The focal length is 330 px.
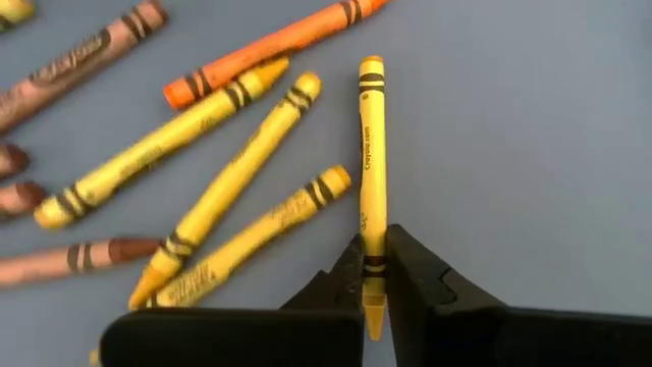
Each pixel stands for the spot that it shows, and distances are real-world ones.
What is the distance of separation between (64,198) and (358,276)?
0.089m

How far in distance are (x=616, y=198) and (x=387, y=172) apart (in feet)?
0.258

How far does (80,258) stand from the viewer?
0.312 ft

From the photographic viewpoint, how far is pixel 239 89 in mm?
105

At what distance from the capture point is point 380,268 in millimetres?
91

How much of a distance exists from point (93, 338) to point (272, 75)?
95 mm

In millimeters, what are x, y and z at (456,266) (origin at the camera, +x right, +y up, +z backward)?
(40, -25, -103)

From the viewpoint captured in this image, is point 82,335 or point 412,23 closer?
point 82,335

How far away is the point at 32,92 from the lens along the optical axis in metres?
0.102

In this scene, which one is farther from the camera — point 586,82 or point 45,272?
point 586,82

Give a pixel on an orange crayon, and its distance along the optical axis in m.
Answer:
(270, 49), 0.106 m

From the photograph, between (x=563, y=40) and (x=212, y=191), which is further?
(x=563, y=40)

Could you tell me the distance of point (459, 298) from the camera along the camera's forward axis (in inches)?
2.42

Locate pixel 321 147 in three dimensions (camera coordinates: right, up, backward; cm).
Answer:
(-0.2, 1.3, -10.6)

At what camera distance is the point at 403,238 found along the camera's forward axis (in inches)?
3.71

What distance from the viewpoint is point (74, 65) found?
105 mm

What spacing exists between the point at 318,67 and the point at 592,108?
9.7 cm

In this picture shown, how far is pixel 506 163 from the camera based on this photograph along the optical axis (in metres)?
0.109

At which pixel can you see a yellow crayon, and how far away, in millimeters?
(372, 173), 99 millimeters
